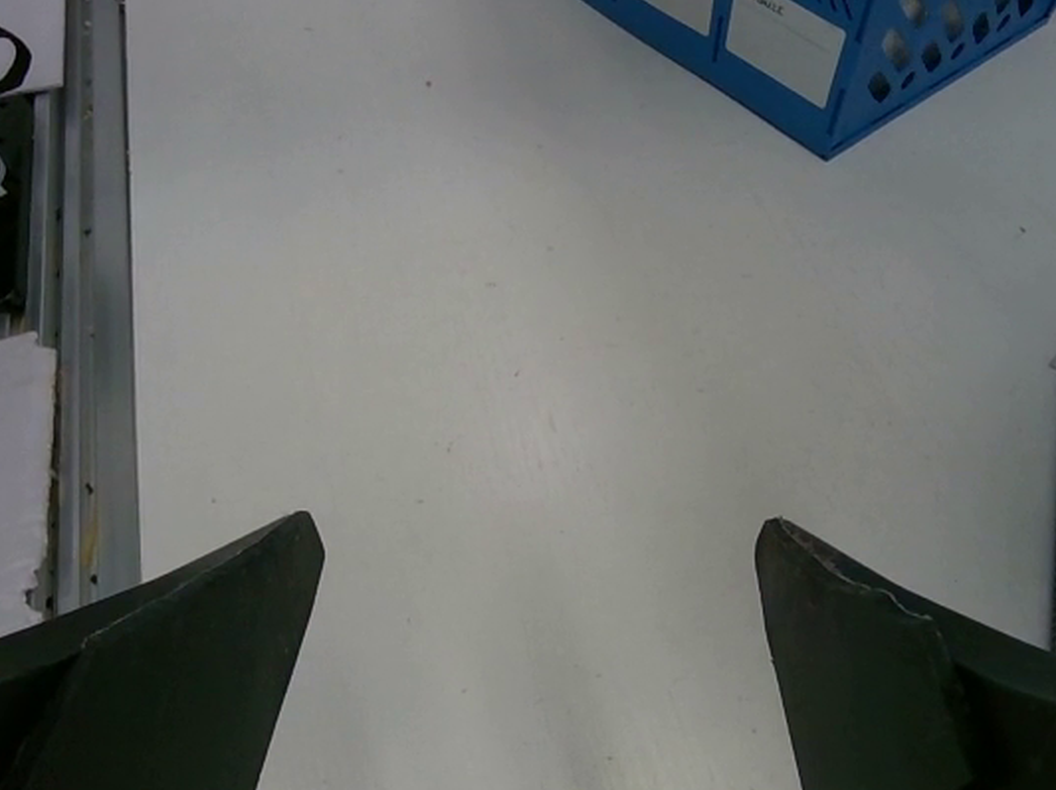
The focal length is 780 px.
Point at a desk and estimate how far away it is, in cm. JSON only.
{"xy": [490, 262], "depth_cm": 46.4}
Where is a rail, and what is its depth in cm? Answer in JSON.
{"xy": [94, 262], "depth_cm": 47.6}
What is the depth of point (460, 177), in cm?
50.3
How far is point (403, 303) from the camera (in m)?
0.45
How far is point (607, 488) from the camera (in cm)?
38.7
